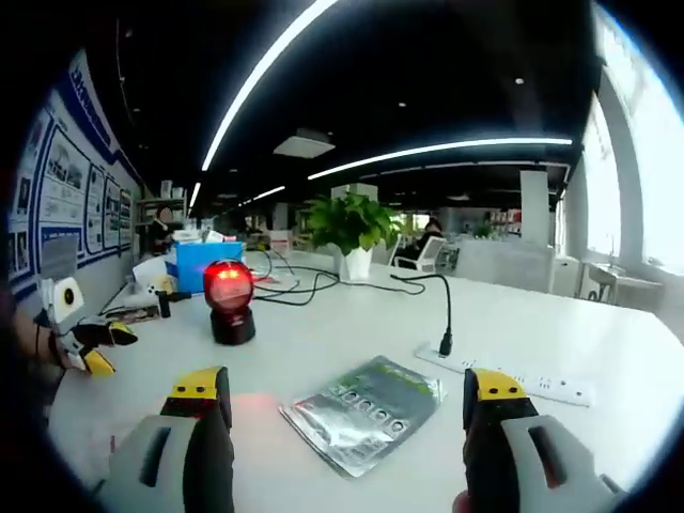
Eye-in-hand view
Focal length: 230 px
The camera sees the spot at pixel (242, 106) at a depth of 213 centimeters.
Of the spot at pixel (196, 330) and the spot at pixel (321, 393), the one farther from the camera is the spot at pixel (196, 330).
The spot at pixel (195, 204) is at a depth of 515 centimeters.
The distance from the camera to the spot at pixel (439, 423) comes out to 18 centimeters.
